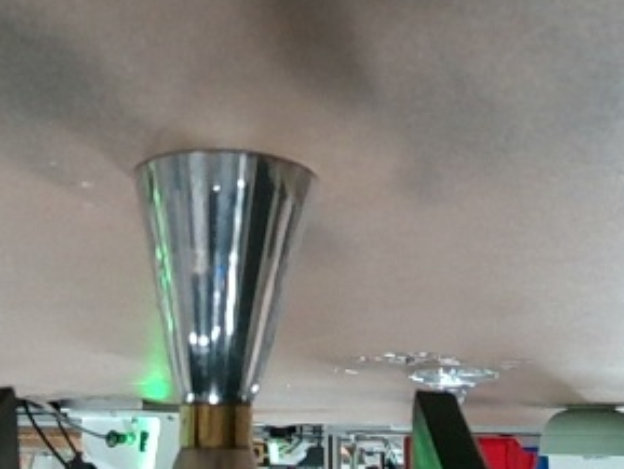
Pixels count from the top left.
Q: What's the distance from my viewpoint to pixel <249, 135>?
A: 0.16 metres
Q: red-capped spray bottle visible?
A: Nope
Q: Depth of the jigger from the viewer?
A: 0.17 metres
